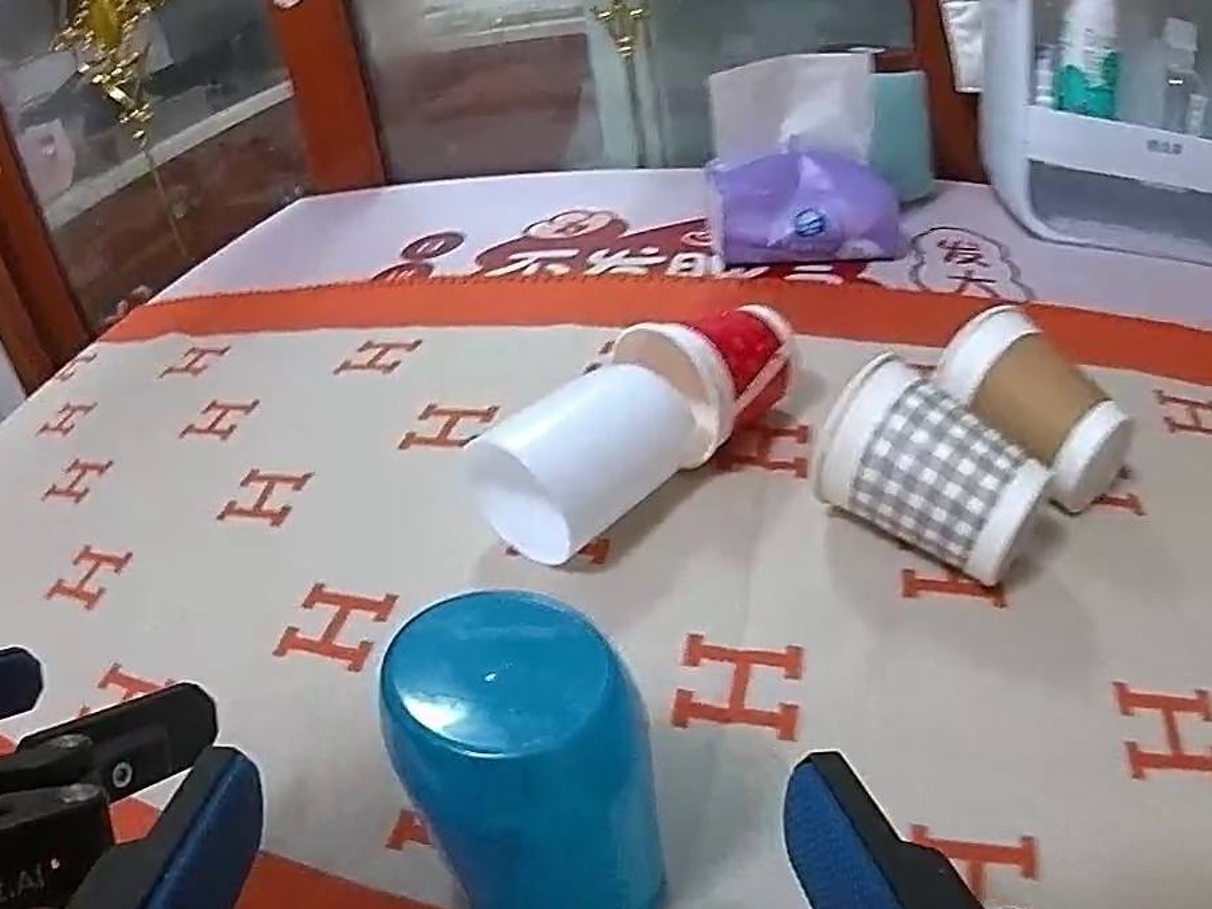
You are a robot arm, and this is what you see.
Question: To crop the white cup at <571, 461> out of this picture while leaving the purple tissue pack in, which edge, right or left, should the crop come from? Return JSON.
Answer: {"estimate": "left"}

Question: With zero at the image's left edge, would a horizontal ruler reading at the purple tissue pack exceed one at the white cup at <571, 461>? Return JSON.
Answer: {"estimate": "yes"}

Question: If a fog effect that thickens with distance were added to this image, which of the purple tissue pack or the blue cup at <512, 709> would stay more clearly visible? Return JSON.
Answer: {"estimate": "the blue cup"}

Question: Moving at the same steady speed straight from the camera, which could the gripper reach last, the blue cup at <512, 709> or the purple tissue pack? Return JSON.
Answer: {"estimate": "the purple tissue pack"}

